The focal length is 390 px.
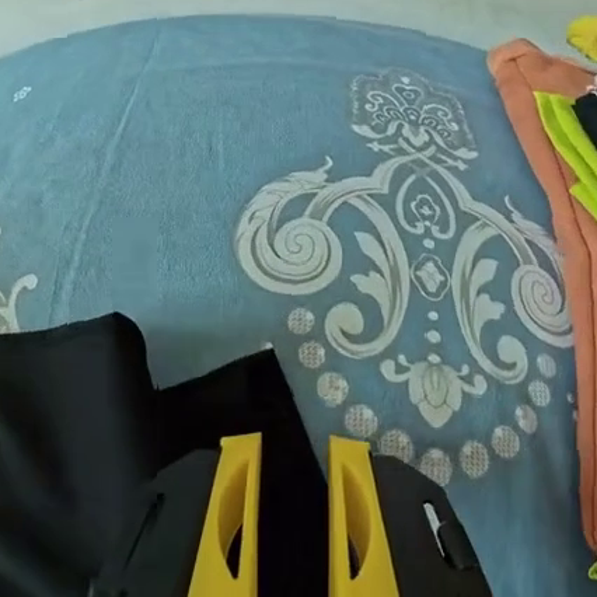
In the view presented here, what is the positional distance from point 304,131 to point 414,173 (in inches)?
3.75

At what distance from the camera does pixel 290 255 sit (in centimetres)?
27.5

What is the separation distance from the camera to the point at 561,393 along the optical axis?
0.23 meters

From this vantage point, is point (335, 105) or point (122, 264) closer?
point (122, 264)

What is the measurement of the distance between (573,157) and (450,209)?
0.342ft

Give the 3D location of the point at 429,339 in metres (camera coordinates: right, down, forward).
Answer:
(0.084, 0.023, 0.249)

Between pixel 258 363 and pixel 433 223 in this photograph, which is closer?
pixel 258 363

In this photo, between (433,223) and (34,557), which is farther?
(433,223)

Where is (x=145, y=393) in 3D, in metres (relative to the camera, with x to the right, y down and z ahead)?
(-0.092, 0.052, 0.222)

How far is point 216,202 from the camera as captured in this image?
0.30 m

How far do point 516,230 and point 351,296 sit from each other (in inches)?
6.14

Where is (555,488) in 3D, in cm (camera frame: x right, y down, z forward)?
(17.0, 10.7, 20.2)

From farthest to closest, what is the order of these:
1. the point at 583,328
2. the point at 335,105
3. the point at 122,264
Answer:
the point at 335,105 > the point at 122,264 > the point at 583,328

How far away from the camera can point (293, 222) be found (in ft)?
0.95

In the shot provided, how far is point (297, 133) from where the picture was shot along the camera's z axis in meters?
0.34

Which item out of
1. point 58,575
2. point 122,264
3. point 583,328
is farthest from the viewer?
point 122,264

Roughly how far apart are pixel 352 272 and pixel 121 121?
0.866 feet

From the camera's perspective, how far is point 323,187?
306mm

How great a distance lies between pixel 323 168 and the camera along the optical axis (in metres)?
0.32

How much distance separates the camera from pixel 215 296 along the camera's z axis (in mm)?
259

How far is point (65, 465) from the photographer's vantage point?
0.661 feet

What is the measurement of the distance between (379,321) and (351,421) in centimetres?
6.8

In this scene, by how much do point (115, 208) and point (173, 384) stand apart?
15.7 centimetres
